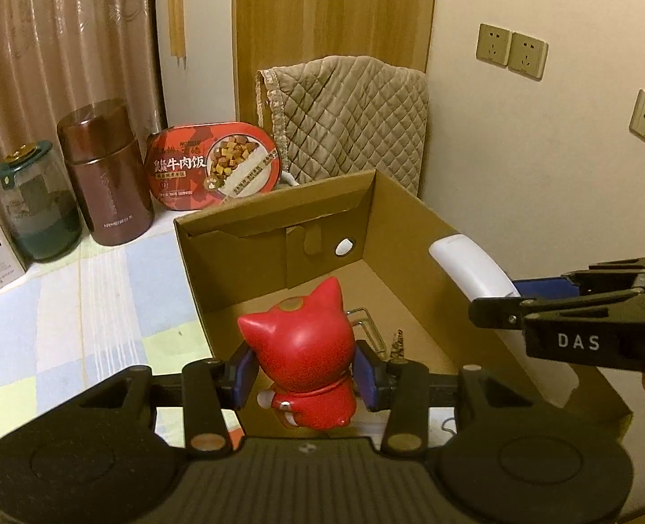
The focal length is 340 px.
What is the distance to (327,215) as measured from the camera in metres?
0.338

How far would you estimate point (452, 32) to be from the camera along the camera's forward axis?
24.39 inches

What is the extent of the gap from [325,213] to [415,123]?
1.661 feet

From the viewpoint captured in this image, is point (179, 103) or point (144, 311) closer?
point (144, 311)

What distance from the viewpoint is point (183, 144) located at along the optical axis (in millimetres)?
439

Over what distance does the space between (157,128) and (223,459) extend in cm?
138.2

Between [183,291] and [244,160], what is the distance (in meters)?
0.210

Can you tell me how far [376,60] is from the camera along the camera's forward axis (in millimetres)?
590

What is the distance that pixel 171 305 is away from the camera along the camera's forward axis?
1.169ft

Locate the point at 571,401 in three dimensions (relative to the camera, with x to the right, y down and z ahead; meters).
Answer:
(0.189, 0.103, 0.185)

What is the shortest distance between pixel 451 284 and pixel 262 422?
20.9 centimetres

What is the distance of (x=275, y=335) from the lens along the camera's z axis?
13.2 centimetres

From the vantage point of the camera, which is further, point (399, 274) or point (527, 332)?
point (399, 274)

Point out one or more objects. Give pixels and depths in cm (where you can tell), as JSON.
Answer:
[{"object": "red cat figurine", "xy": [302, 353], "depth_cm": 12.8}, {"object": "wire clip", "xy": [367, 327]}, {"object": "cardboard box", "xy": [410, 213], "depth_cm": 31.7}, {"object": "meal tub", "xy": [213, 166], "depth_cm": 46.0}]

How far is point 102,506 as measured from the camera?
0.035 meters

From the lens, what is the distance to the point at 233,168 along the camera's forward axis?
18.39 inches

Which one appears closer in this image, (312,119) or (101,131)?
(101,131)

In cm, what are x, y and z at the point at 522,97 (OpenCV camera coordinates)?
(43.0, -35.1, 56.3)
